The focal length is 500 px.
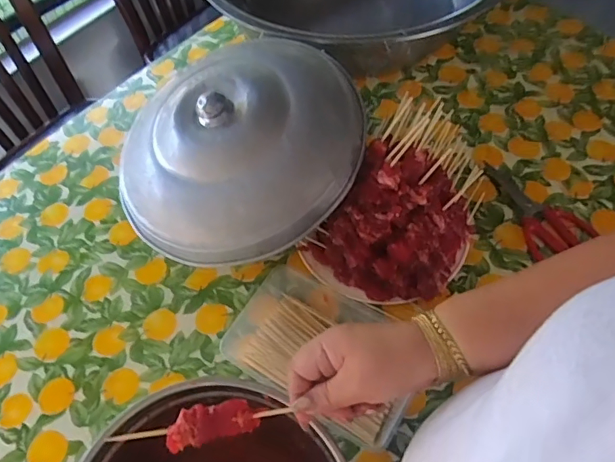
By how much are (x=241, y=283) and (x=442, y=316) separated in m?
0.391

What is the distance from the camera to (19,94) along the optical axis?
4.236ft

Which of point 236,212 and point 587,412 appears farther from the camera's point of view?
point 236,212

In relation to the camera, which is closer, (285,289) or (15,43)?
(285,289)

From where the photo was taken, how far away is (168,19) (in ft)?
5.233

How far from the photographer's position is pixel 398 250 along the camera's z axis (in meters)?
0.657

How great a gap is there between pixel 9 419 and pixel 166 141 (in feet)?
1.382

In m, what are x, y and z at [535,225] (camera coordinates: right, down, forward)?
(0.340, -0.008, 0.772)

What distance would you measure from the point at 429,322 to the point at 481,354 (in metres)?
0.044

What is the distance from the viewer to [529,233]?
772 mm

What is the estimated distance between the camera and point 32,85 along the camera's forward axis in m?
1.303

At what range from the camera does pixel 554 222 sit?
2.537 feet

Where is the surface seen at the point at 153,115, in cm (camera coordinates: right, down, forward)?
(-22.4, -16.7, 71.1)

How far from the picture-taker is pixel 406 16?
1.131 metres

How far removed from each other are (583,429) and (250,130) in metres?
0.509

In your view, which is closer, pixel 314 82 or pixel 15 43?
pixel 314 82

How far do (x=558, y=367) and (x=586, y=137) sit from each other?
772 mm

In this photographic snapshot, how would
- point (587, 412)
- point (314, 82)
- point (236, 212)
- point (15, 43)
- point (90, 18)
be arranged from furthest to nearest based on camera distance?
1. point (90, 18)
2. point (15, 43)
3. point (314, 82)
4. point (236, 212)
5. point (587, 412)

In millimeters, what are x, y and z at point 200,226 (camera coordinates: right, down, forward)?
(-138, -6, 636)

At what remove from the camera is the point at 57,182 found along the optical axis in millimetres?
848

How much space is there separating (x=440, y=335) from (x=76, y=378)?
0.508 meters

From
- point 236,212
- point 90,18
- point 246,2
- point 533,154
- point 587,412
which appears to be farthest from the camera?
point 90,18

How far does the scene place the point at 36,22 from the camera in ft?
4.049
